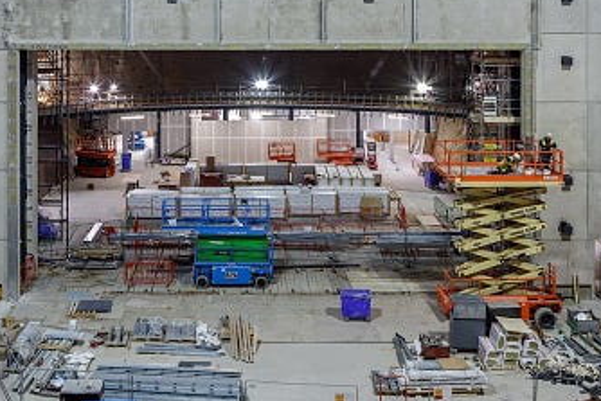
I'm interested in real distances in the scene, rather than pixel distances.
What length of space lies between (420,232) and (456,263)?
4.58ft

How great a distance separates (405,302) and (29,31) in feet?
38.9

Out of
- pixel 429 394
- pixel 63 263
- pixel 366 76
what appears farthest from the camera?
pixel 366 76

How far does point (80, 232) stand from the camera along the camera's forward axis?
38854 millimetres

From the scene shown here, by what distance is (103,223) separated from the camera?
39931 mm

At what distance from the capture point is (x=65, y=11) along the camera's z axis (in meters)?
28.8

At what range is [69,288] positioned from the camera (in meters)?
30.6

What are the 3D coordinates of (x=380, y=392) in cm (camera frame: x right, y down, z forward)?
(153, 368, 2189)

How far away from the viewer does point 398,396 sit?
22045 millimetres

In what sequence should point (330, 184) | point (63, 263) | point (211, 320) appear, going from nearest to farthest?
point (211, 320) → point (63, 263) → point (330, 184)

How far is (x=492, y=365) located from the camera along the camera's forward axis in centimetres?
2379

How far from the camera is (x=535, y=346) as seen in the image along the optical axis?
2404 centimetres

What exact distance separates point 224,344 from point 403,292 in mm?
6735

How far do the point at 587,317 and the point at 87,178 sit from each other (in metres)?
31.1

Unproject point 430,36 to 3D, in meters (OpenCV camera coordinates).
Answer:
(3.33, -4.19, 29.24)

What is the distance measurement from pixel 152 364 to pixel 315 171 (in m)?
24.0

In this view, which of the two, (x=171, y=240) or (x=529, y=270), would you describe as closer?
(x=529, y=270)

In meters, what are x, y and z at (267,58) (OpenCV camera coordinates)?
(-1.57, -6.69, 53.64)

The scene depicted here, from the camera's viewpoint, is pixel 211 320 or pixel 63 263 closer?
pixel 211 320

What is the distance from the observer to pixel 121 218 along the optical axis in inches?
1651

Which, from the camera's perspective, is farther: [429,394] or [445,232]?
[445,232]

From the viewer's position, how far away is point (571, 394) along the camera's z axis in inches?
878

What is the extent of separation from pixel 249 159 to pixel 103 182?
273 inches
